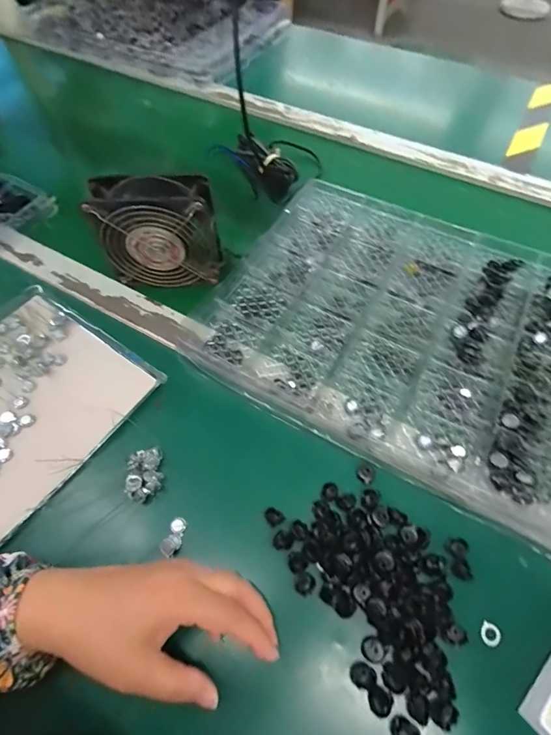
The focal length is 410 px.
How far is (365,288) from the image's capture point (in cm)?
45.3

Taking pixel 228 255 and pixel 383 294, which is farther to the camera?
pixel 228 255

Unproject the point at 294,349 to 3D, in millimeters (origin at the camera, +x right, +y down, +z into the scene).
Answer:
(18, -18, 400)

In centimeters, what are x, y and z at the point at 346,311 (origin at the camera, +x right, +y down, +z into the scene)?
(7.6, -6.1, 43.5)

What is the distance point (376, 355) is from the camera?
1.317 ft

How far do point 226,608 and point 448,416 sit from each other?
243 mm

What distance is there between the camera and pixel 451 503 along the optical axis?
1.090 feet

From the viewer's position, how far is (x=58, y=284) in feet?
1.541

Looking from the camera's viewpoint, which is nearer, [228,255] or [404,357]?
[404,357]

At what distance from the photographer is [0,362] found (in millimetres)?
411

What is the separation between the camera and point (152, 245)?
42.7 centimetres

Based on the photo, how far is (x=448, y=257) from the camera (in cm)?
48.1

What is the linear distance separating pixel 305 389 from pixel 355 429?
0.190ft

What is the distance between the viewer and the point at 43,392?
1.297 ft

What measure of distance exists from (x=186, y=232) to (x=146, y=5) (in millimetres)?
911

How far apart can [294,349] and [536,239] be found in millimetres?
465

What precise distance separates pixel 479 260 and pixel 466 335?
0.117 meters

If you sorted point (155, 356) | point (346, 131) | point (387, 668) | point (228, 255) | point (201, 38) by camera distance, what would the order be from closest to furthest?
point (387, 668) → point (155, 356) → point (228, 255) → point (346, 131) → point (201, 38)

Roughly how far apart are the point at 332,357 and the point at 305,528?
0.159 m

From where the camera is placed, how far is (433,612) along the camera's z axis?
296mm

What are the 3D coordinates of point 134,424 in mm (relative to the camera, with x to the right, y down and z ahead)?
(-131, 53, 377)

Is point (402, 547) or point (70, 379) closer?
point (402, 547)

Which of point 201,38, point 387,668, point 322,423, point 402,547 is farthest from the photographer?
point 201,38
